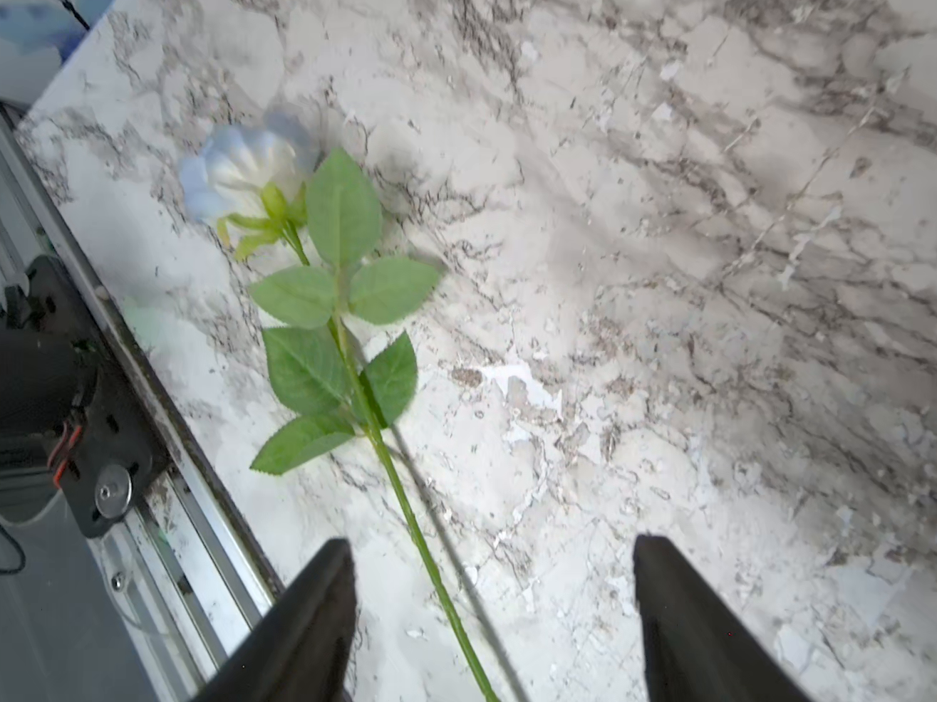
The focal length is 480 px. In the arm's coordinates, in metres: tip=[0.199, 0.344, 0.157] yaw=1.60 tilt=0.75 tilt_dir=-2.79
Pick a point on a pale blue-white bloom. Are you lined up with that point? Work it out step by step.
Pale blue-white bloom: at (249, 156)
Going straight down, the gripper lands at: (572, 485)
Offset right in the image ≈ -0.153 m
Offset up in the image ≈ 0.151 m
Image right, in the arm's axes = (cos(yaw), sin(yaw)) = (cos(1.60), sin(1.60)) = (-0.029, 1.000)
Image up, in the arm's axes = (-sin(yaw), cos(yaw)) = (-1.000, -0.029)
Move = offset right * image right + offset up * image up = -0.153 * (-0.029, 1.000) + 0.151 * (-1.000, -0.029) = (-0.147, -0.157) m
Goal = tip + move = (0.199, 0.344) + (-0.147, -0.157) = (0.052, 0.187) m
Length of the move = sqrt((-0.147)^2 + (-0.157)^2) = 0.215 m
Lined up (within 0.02 m)? 0.215 >= 0.02, so no
